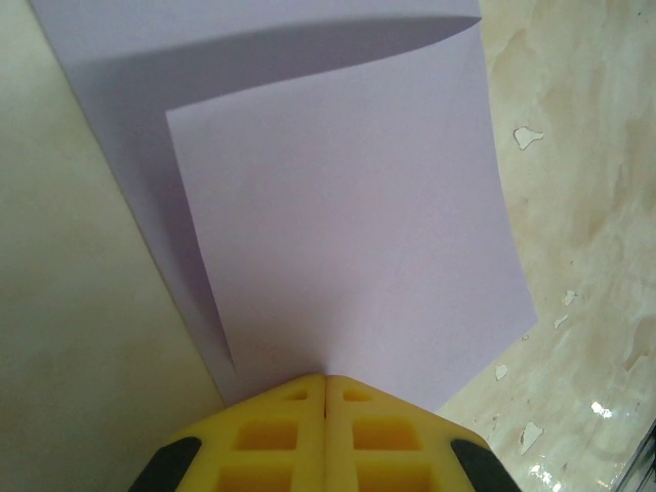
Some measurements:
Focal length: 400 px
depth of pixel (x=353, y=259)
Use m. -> 0.093 meters
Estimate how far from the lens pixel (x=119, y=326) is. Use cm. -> 6.8 centimeters
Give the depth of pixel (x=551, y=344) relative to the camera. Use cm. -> 15.7 centimeters
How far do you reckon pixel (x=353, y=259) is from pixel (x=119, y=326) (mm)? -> 50 millimeters
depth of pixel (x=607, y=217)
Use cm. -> 16.7 centimeters
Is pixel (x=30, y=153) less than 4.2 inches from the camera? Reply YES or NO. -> YES
